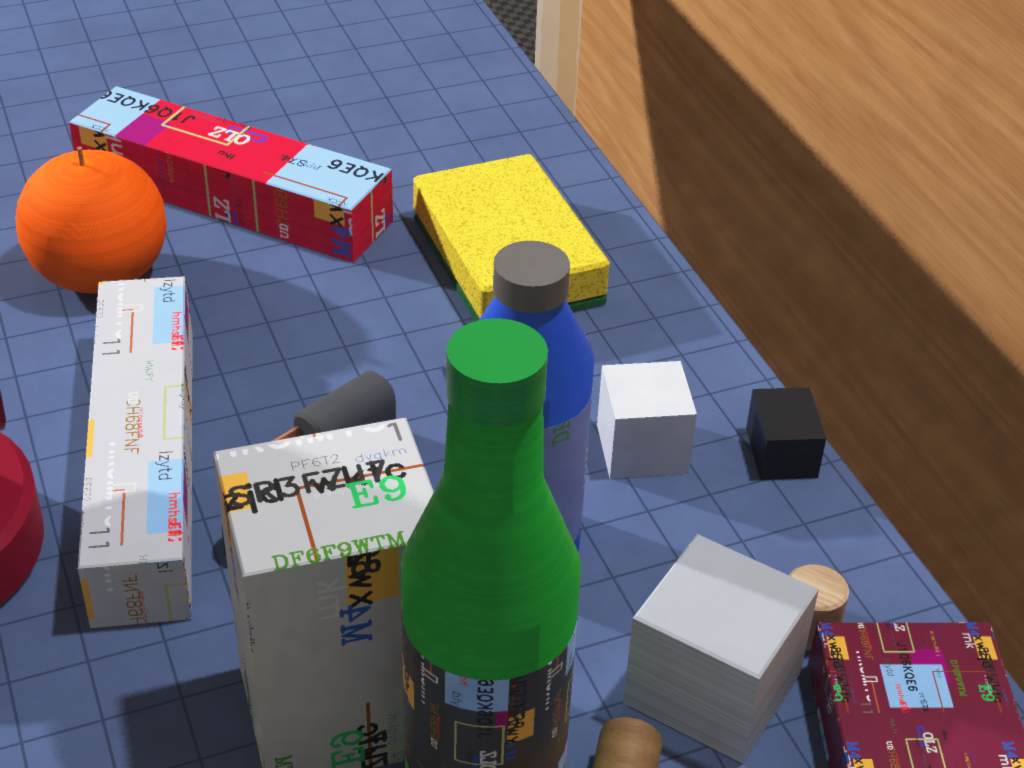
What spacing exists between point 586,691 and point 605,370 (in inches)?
6.54

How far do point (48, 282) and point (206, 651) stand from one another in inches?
10.96

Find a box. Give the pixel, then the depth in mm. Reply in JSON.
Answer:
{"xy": [139, 457], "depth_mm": 724}

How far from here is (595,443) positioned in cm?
79.6

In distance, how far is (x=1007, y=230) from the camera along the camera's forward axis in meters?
1.068

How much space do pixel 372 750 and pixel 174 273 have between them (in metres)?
0.345

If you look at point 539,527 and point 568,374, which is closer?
point 539,527

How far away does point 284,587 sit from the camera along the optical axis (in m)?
0.568

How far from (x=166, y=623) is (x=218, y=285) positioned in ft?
0.778

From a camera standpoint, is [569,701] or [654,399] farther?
[654,399]

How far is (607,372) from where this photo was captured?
0.778 m

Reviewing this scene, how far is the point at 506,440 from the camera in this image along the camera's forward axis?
19.32 inches

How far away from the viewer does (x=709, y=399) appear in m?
0.823

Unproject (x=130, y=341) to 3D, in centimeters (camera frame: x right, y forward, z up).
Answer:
(-18.2, 78.4, 2.0)

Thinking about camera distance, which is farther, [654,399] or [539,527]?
[654,399]

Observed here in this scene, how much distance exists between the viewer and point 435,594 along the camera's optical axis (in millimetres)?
526

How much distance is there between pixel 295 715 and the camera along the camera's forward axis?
0.614m

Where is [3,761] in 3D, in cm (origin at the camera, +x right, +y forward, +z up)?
(-20.0, 64.7, -14.9)
